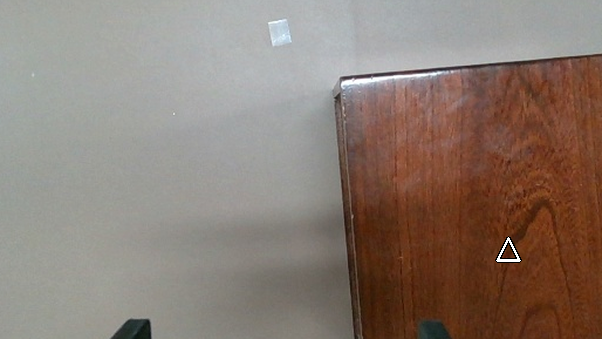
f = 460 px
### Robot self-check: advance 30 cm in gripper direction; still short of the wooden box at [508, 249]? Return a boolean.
False

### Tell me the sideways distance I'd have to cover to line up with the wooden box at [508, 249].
The TCP must translate sideways to align with the wooden box at [508, 249], by 17.2 cm to the right.

